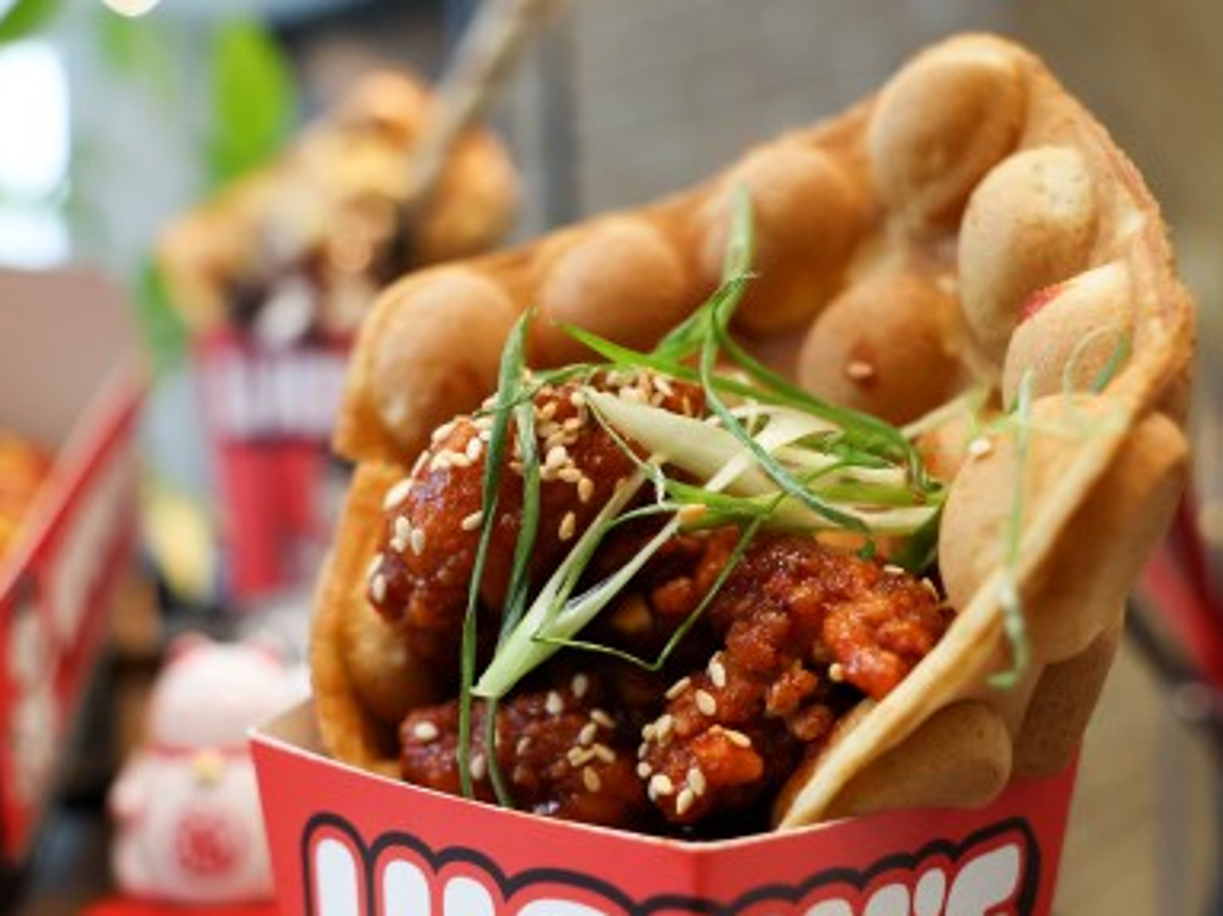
Distance of the white mascot figurine from the lens?
=> Approximately 684 millimetres.
What depth would a depth sensor at the camera report for the red food container located at x=269, y=451?
=> Approximately 1072 millimetres.
Which is the more faraway one, pixel x=633, y=509 or pixel x=464, y=225?
=> Pixel x=464, y=225.
I'm trying to figure out if pixel x=384, y=869 or pixel x=637, y=103 is closer to the camera. Which?
=> Pixel x=384, y=869.
Measure the straight-line distance from the red food container located at x=269, y=451 to pixel x=637, y=103.
=> Approximately 433 millimetres.
For the log: distance between pixel x=633, y=509 and the white mascot figurine located at x=199, y=777?
=> Approximately 207 millimetres.
